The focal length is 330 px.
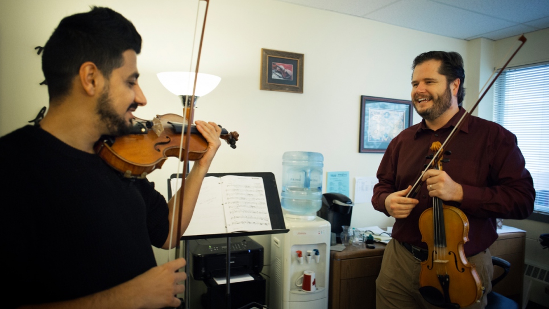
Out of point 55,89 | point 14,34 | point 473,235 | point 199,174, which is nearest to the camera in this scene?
point 55,89

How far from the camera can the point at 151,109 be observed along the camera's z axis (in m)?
2.33

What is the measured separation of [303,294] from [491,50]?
324cm

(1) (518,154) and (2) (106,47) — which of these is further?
(1) (518,154)

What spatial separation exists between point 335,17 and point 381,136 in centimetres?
117

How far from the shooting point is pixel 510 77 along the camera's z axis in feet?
11.4

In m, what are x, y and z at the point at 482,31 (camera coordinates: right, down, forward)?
(2.06, -1.22, 3.29)

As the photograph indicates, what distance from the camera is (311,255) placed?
2307 mm

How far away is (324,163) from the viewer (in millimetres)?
2932

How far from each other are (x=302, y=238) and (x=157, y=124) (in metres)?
1.42

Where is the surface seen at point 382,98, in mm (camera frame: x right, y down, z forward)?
(1021, -528, 3150)

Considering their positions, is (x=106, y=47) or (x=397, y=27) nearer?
(x=106, y=47)

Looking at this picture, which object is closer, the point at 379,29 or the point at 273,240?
the point at 273,240

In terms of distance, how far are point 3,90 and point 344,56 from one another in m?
2.51

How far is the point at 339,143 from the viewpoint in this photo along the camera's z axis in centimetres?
300

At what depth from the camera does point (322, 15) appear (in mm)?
2859

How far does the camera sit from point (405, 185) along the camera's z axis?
175 centimetres

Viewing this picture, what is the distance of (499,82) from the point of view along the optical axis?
11.7 ft

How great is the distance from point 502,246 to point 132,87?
324 centimetres

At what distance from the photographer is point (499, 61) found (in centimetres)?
355

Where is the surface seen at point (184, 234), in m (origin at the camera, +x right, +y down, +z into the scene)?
(-0.43, 0.38, 1.59)

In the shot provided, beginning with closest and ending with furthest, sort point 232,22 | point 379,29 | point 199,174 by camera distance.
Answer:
point 199,174 → point 232,22 → point 379,29

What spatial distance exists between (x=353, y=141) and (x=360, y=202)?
1.90 ft
